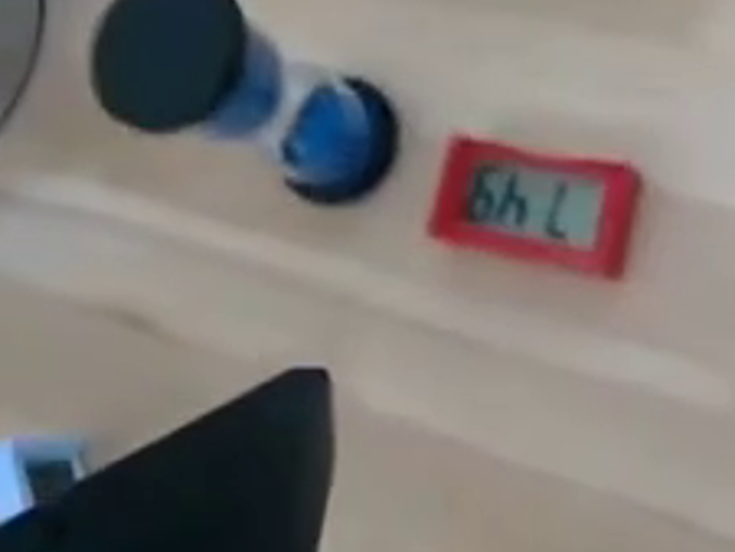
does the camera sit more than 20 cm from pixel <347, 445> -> yes
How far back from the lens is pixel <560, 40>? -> Roughly 34.7 cm.
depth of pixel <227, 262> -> Maybe 39.6 cm.
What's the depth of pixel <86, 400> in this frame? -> It's 41.5 cm away.
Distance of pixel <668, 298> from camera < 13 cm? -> no
